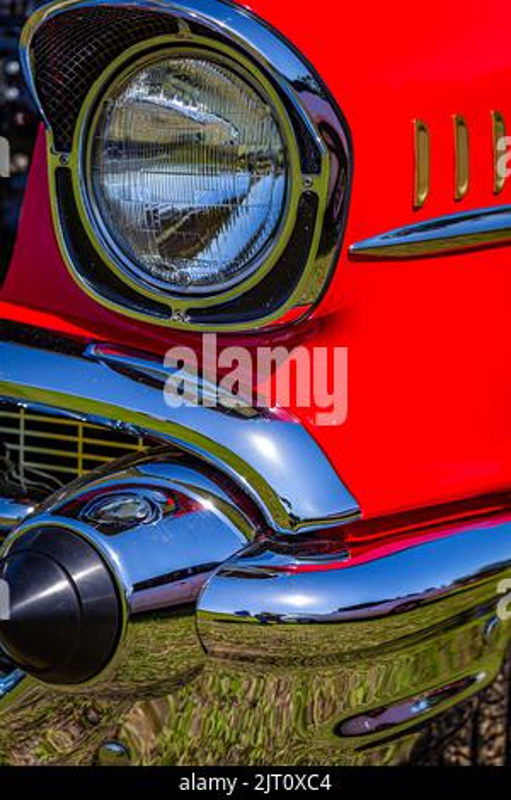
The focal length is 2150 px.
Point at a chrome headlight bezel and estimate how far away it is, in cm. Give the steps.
Position in the image: (94, 213)
Edges: (155, 40), (196, 305)
Span in pixels = √((196 − 155)² + (305 − 40)²) = 268 px
True span ≈ 19.7 cm
Depth = focal length × true span ÷ span in pixels = 2150 × 19.7 ÷ 268 = 158.0 cm
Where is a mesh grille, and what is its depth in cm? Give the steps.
Position in the image: (84, 57)
Edges: (41, 102), (132, 9)
Span in pixels = √((132 − 41)² + (102 − 9)²) = 130 px
True span ≈ 9.4 cm
Depth = focal length × true span ÷ span in pixels = 2150 × 9.4 ÷ 130 = 155.5 cm
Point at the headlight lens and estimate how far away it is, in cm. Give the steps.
Position in the image: (188, 174)
Edges: (177, 55), (198, 291)
Span in pixels = √((198 − 177)² + (291 − 55)²) = 237 px
True span ≈ 17.3 cm
Depth = focal length × true span ÷ span in pixels = 2150 × 17.3 ÷ 237 = 156.9 cm
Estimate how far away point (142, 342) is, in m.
1.637
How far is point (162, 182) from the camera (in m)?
1.576
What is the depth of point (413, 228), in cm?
154.2
